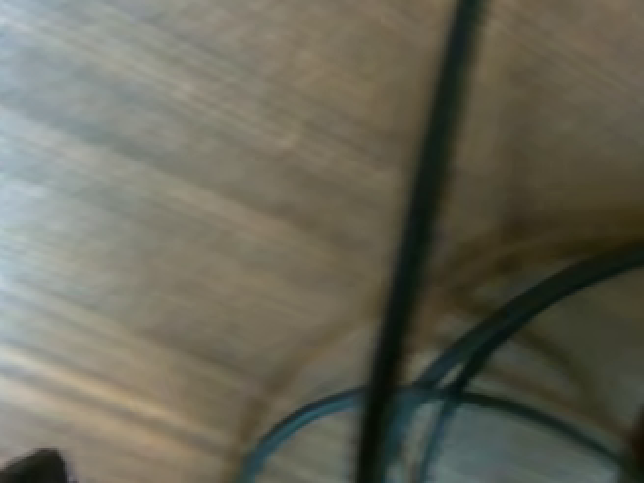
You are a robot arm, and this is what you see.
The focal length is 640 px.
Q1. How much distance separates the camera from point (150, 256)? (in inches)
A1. 5.6 in

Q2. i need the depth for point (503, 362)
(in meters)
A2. 0.158 m

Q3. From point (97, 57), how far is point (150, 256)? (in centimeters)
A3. 4.2 cm

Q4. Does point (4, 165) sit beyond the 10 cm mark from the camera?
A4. yes

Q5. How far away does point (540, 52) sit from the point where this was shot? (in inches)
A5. 5.2 in

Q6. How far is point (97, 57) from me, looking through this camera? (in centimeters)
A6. 12.9 cm

